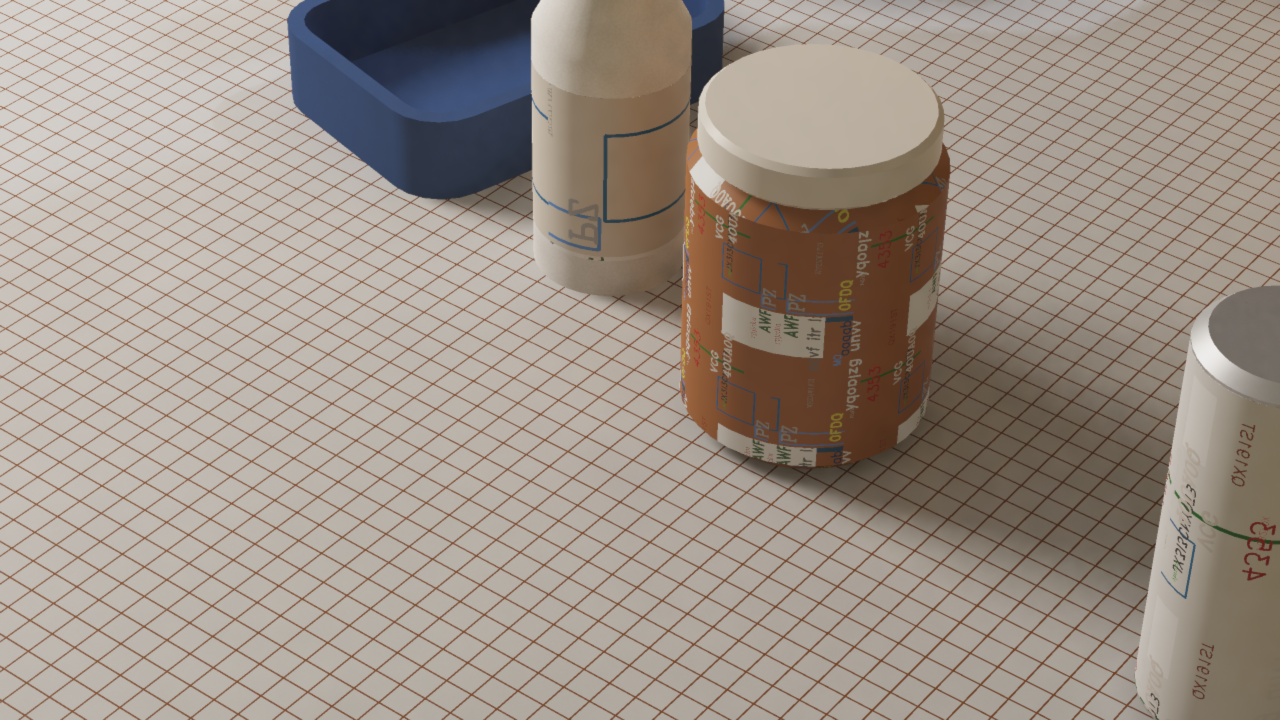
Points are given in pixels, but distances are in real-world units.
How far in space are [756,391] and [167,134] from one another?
0.293m

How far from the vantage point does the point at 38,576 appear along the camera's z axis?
87.0 centimetres

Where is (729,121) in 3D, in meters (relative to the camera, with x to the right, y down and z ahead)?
(0.027, -0.073, 0.865)

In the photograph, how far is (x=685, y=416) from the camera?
0.938 meters

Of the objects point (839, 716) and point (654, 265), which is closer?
point (839, 716)

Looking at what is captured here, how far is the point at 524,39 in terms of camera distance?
44.20 inches

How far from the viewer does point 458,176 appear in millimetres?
1032

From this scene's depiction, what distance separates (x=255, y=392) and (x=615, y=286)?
133 millimetres

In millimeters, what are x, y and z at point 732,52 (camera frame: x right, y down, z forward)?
(37, -122, 1123)

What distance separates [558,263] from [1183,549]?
288mm

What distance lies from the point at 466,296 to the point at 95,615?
0.644ft

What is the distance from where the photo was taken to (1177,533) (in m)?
0.782

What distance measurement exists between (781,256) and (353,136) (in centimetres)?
25.1

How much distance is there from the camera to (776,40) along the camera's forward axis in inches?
44.52

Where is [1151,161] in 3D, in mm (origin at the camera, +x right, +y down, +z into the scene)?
(193, -75, 1064)

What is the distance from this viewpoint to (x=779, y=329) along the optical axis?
0.877 metres

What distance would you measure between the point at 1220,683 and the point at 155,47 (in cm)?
52.6

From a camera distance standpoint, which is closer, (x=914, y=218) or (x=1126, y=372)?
(x=914, y=218)

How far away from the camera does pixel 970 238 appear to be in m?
1.022

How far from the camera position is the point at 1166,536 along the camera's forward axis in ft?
2.592

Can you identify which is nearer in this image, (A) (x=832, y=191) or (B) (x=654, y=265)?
(A) (x=832, y=191)
